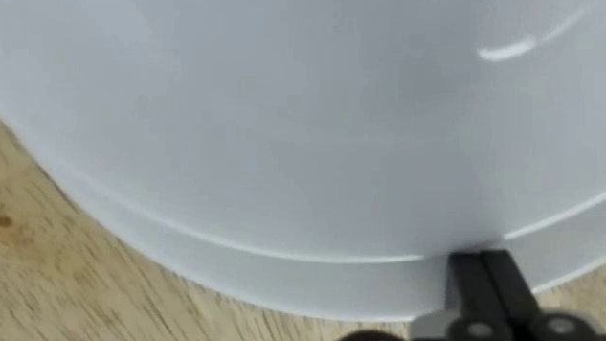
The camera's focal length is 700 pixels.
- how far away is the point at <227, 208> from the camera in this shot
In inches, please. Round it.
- approximately 6 inches
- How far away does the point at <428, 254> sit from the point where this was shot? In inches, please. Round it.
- approximately 6 inches
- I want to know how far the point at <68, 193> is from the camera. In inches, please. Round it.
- approximately 6 inches
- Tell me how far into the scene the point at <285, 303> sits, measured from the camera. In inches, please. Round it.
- approximately 7 inches
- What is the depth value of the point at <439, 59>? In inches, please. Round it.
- approximately 6 inches
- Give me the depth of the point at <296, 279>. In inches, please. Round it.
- approximately 6 inches
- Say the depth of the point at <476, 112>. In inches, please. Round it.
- approximately 6 inches
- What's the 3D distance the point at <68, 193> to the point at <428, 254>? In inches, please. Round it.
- approximately 3 inches
